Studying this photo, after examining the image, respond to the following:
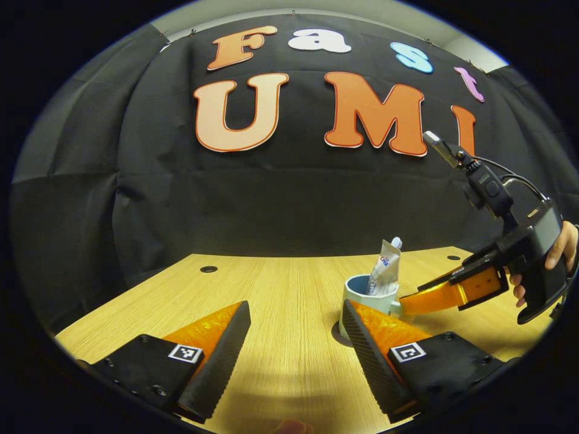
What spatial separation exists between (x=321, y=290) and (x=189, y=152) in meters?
0.669

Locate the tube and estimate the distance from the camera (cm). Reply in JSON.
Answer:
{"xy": [386, 270], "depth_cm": 22.2}

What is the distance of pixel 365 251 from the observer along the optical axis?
64.5cm

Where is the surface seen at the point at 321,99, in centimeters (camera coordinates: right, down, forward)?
(10.5, -45.6, 53.7)

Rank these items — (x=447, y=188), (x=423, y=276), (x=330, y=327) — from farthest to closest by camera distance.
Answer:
(x=447, y=188), (x=423, y=276), (x=330, y=327)

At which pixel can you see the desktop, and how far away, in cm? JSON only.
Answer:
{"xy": [283, 283], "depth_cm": 47.8}

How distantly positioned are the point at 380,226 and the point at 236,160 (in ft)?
1.846

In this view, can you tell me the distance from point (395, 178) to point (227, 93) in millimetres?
698

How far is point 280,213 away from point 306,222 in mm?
94

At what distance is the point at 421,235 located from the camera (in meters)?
0.635

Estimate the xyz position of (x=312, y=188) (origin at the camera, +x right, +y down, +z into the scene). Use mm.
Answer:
(73, -103, 615)

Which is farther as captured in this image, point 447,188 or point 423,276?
point 447,188

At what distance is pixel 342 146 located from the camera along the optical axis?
0.576m

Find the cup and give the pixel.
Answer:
[362,290]

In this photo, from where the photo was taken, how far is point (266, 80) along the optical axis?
51.6cm

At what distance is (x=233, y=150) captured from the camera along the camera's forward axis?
0.581m

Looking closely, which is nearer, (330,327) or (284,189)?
(330,327)

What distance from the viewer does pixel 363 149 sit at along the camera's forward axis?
58.4 cm

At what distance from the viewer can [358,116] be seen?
1.783 feet

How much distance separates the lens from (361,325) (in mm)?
96
